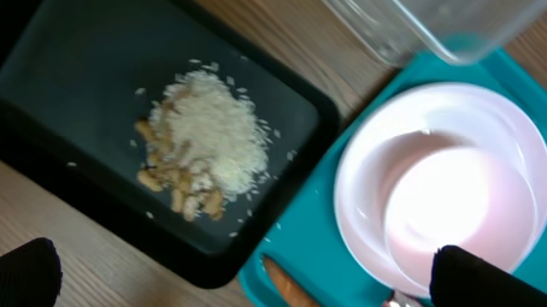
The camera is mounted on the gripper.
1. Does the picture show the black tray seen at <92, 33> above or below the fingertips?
Above.
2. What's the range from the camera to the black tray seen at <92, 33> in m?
0.326 m.
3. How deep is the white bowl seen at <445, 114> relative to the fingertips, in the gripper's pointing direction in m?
0.232 m.
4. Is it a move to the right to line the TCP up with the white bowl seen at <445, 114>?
Yep.
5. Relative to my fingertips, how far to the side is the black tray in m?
0.130 m to the left.
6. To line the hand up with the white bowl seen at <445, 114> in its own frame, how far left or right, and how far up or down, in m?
0.169 m to the right, 0.068 m down.
